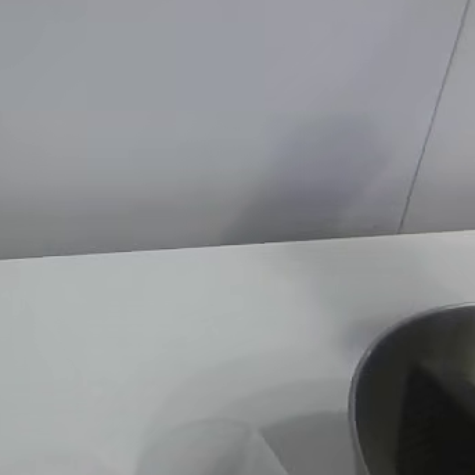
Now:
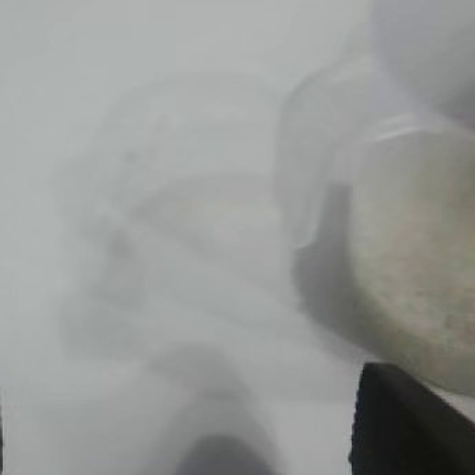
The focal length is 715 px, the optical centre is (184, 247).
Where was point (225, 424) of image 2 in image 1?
out of view
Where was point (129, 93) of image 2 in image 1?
[6, 473]
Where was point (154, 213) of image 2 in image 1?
out of view
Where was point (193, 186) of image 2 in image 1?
out of view
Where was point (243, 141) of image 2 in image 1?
out of view
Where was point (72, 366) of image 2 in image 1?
out of view
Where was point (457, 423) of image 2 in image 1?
on the gripper
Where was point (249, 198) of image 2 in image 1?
out of view
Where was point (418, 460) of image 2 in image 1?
on the gripper
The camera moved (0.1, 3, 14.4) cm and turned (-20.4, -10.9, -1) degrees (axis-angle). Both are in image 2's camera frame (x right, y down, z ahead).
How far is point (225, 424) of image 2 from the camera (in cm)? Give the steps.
Match in image 1: out of view, so can't triangulate
Estimated depth ≈ 16.9 cm
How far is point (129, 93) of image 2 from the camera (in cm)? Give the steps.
Match in image 1: (6, 473)
Lens distortion: small
Corrected for the turn = (6, 473) rotated by (20.4, 10.9, 1) degrees = (150, 206)
Parallax in y = 206 − 93 = 113 px
Pixels from centre = 206 − 247 = -41 px
Depth = (focal length × move down − pixels from centre × move ahead) ÷ parallax = (715 × 3 − (-41) × 14.4) ÷ 113 = (2145 − (-590.4)) ÷ 113 = 2735.4 ÷ 113 = 24.2 cm
